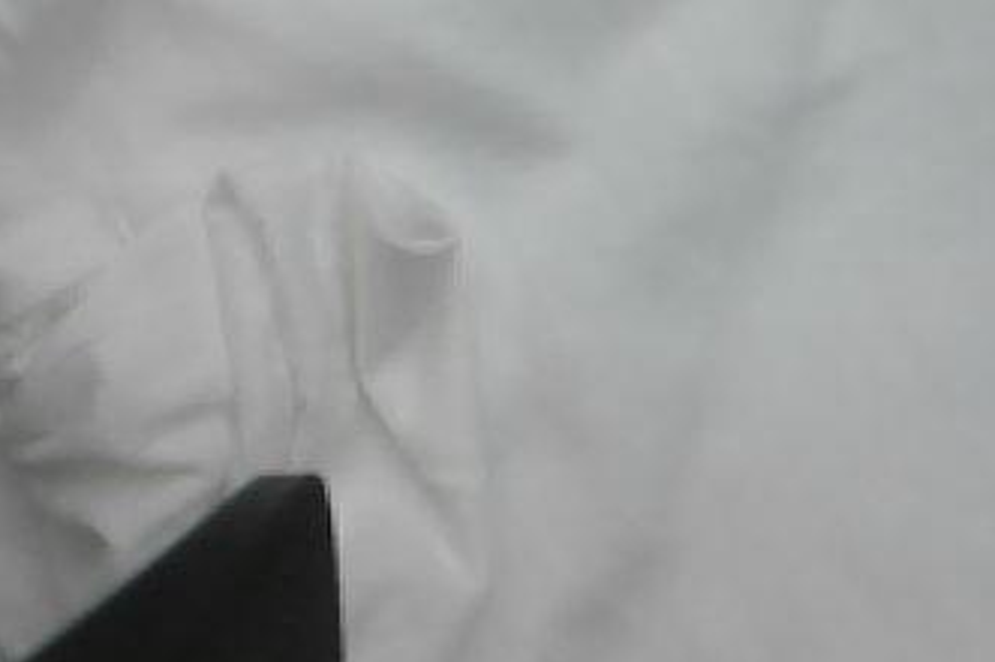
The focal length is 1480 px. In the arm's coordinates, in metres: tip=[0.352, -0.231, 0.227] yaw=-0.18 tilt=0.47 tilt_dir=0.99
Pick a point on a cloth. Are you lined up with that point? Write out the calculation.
Cloth: pixel (692, 67)
Spot straight below the gripper: (560, 429)
Error right in the picture ≈ 0.023 m
Error up in the picture ≈ 0.061 m
Picture right, in the arm's axes = (cos(yaw), sin(yaw)) = (cos(-0.18), sin(-0.18)) = (0.984, -0.179)
Picture up, in the arm's axes = (-sin(yaw), cos(yaw)) = (0.179, 0.984)
Move = error right × picture right + error up × picture up = 0.023 × (0.984, -0.179) + 0.061 × (0.179, 0.984) = (0.034, 0.056) m
New position = tip + move = (0.352, -0.231) + (0.034, 0.056) = (0.386, -0.175) m
Length of the move = √(0.034² + 0.056²) = 0.066 m
Lined up (within 0.02 m)? 0.066 ≥ 0.02, so no
